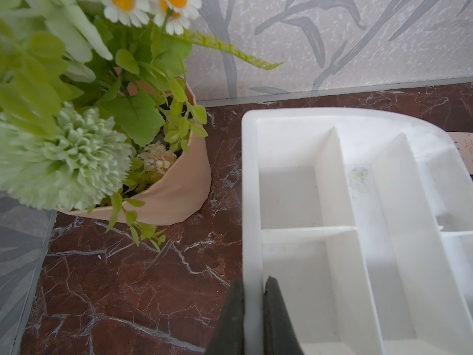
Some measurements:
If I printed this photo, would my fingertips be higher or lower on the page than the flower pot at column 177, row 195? The fingertips are lower in the photo.
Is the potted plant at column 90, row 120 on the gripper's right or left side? I'm going with left.
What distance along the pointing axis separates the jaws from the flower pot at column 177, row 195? 0.147 m in the pointing direction.
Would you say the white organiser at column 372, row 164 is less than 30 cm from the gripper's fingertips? yes
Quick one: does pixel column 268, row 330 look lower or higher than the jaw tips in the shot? Pixel column 268, row 330 is lower in the shot.
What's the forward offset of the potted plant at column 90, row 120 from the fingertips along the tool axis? Approx. 0.052 m.
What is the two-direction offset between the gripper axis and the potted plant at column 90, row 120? Shift 0.094 m to the left and 0.064 m up.
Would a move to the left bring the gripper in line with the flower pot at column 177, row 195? yes
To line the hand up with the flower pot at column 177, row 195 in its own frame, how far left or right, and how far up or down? The in-plane displacement from the gripper axis to the flower pot at column 177, row 195 amounts to 0.097 m to the left and 0.042 m down.
